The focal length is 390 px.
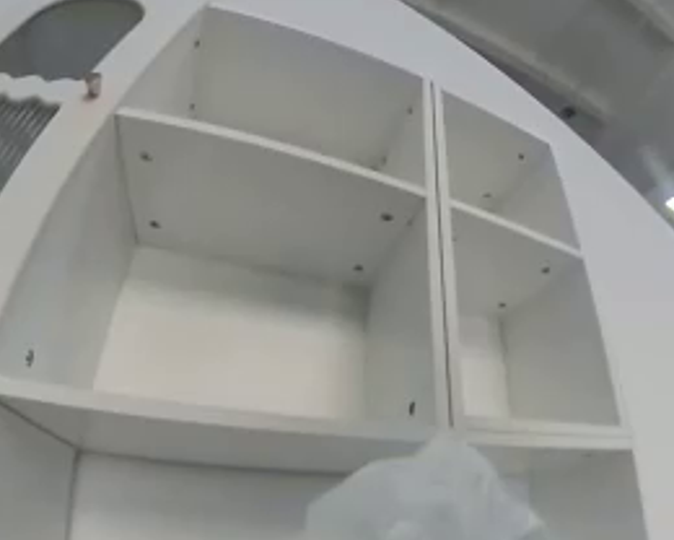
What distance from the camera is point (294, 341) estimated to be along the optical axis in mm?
630

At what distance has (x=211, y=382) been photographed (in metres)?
0.563

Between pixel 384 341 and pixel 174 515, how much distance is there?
37.1cm

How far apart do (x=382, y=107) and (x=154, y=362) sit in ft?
1.966

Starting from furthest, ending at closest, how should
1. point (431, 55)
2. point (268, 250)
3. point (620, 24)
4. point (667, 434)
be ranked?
point (620, 24), point (431, 55), point (667, 434), point (268, 250)

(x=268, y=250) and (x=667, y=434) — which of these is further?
(x=667, y=434)

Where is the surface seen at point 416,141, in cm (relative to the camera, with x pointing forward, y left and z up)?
(64.3, -12.2, 21.4)

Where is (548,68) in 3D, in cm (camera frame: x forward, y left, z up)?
(436.2, -245.8, 267.1)

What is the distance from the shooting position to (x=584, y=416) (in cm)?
46.7

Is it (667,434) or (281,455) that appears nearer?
(281,455)

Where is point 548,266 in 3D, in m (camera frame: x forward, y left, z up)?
(0.602, -0.352, 0.018)

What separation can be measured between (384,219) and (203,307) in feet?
1.009

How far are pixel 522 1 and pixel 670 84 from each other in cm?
212.3

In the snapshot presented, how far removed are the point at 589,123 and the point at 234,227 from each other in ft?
18.533

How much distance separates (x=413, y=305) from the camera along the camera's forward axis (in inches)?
18.89

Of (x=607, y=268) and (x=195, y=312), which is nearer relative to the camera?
(x=195, y=312)

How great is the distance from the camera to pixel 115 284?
1.884 ft

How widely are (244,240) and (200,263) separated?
0.094 metres

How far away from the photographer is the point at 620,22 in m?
3.611

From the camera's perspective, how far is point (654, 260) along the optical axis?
1188 millimetres

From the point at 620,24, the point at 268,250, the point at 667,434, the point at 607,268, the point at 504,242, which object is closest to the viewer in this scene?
the point at 504,242

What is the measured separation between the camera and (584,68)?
419.9 centimetres

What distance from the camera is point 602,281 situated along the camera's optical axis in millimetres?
969
